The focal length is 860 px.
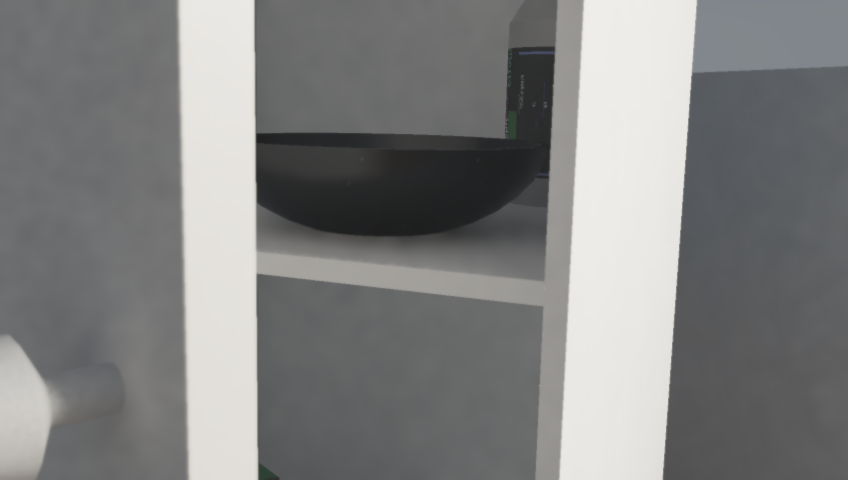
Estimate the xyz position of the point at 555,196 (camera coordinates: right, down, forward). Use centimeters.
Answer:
(3.9, -1.3, 25.7)

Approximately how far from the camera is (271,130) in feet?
2.113

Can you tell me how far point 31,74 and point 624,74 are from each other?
20.5 cm

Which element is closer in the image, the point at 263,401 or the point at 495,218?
the point at 495,218

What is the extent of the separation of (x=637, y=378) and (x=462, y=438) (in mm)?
230

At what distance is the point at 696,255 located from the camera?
4.337ft

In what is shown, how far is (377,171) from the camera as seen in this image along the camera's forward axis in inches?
11.80

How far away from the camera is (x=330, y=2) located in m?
0.611

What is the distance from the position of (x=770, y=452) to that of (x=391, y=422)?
2.423ft

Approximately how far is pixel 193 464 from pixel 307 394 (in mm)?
521

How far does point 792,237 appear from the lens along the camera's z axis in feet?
3.664

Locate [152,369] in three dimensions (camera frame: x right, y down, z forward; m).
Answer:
(-0.049, 0.024, 0.157)

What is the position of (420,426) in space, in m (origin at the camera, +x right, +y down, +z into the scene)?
(-0.003, 0.136, 0.630)

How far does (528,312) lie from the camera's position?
586mm

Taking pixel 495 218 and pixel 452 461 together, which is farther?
pixel 452 461

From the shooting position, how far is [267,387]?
0.678 metres

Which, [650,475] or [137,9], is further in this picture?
[650,475]

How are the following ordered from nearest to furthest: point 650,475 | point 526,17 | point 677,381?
1. point 526,17
2. point 650,475
3. point 677,381

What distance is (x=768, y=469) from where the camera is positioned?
3.846ft

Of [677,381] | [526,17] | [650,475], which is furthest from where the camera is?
[677,381]

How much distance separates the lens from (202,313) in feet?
0.488

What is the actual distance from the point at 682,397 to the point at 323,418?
0.864 meters

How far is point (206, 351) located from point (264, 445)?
562 mm
